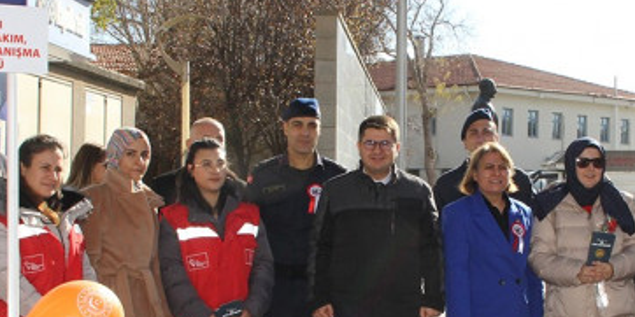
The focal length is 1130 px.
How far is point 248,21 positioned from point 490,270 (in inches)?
1108

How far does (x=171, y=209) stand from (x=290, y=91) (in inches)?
1079

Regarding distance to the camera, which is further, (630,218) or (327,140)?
(327,140)

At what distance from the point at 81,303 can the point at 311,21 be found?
100 ft

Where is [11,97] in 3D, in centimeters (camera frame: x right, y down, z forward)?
(-109, -21, 418)

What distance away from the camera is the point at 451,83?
60841mm

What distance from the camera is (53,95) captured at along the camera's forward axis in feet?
38.5

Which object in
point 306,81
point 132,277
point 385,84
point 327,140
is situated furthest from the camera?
point 385,84

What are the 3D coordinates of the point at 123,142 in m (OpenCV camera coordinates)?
(-1.05, -0.08, 6.33)

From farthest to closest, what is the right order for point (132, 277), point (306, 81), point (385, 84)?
1. point (385, 84)
2. point (306, 81)
3. point (132, 277)

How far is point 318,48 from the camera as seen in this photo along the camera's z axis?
42.4ft

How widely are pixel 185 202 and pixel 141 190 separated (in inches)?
9.1

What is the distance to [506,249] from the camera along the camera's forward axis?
603 centimetres

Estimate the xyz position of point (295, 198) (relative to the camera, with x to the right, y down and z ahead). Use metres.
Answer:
(-0.12, 0.23, 6.56)

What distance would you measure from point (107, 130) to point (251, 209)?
7958 millimetres

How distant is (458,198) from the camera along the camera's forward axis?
6.42 m

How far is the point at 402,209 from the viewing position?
5998 mm

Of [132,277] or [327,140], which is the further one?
[327,140]

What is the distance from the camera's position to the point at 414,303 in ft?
19.6

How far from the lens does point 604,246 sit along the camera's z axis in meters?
5.81

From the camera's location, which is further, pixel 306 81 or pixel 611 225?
pixel 306 81

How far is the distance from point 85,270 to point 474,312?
2043 mm

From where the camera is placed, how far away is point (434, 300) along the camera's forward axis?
6.01 m
